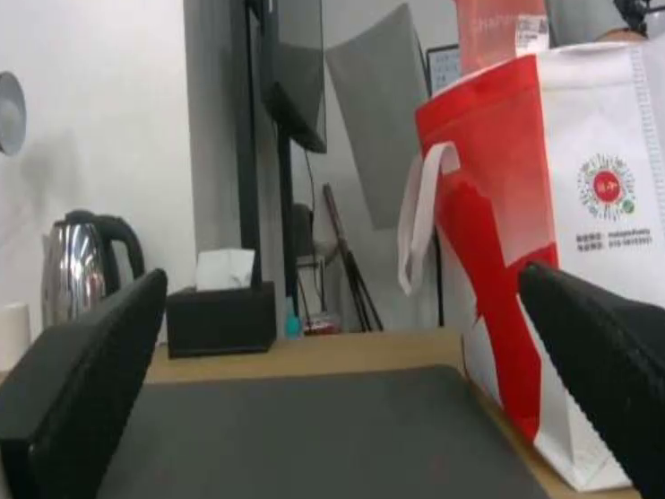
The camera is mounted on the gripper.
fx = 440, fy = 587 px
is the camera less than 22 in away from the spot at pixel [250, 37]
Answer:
no
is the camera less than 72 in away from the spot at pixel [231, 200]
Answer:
yes
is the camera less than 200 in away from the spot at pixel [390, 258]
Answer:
yes
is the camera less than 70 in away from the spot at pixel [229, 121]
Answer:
yes
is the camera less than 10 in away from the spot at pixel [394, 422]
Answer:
no
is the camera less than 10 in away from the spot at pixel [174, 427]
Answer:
no
